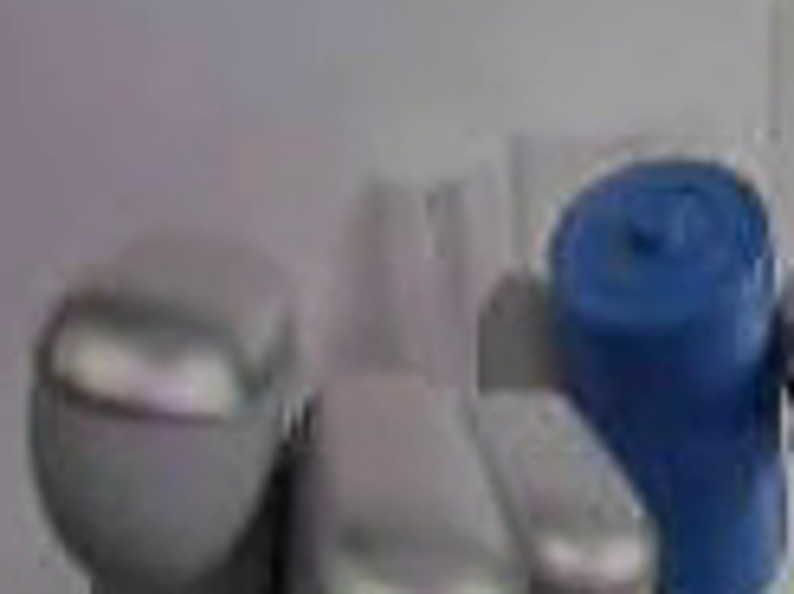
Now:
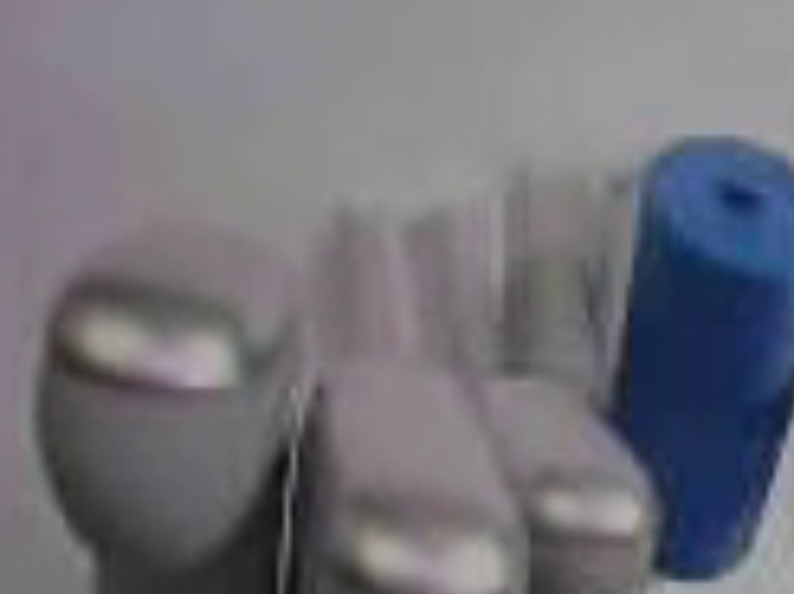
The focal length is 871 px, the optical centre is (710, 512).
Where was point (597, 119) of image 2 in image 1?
[577, 96]
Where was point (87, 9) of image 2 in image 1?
[127, 30]
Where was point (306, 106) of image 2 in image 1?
[322, 103]
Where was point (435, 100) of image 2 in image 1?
[434, 89]
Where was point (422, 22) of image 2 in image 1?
[422, 21]
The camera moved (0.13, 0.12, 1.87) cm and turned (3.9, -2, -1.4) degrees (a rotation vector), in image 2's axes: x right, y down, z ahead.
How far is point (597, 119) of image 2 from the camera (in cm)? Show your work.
Same point in image 1: (577, 96)
Lens distortion: too large to triangulate
Estimated depth: about 14.5 cm
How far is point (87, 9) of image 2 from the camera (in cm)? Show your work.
Same point in image 1: (127, 30)
Lens distortion: too large to triangulate
Estimated depth: about 8.2 cm
